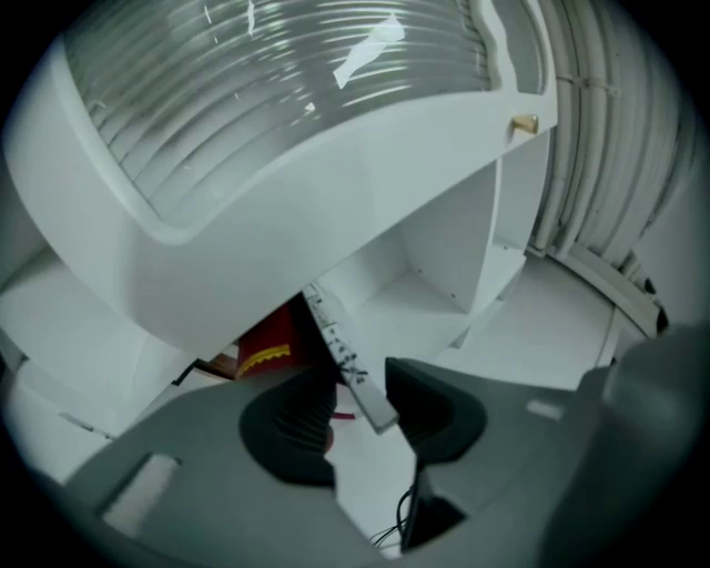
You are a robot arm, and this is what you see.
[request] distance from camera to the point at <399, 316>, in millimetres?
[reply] 466 mm.
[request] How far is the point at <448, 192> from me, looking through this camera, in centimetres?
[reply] 21.7 cm.
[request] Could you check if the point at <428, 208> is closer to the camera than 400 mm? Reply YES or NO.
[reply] YES.
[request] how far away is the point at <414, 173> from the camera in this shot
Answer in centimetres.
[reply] 7.8 cm.
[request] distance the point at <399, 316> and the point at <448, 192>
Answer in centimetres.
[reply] 34.8 cm.
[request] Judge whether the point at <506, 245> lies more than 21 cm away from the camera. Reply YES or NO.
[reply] YES.
